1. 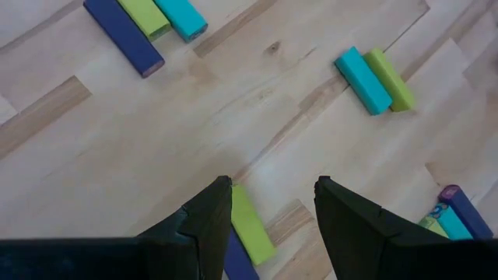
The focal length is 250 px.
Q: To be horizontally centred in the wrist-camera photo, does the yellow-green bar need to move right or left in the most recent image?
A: right
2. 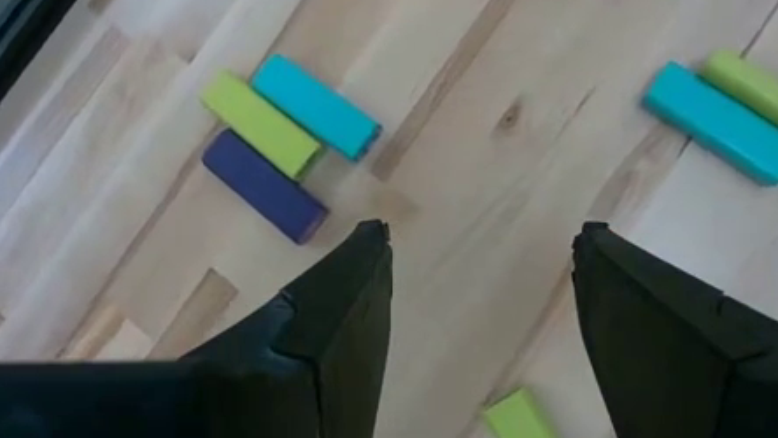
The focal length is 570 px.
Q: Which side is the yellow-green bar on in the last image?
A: right
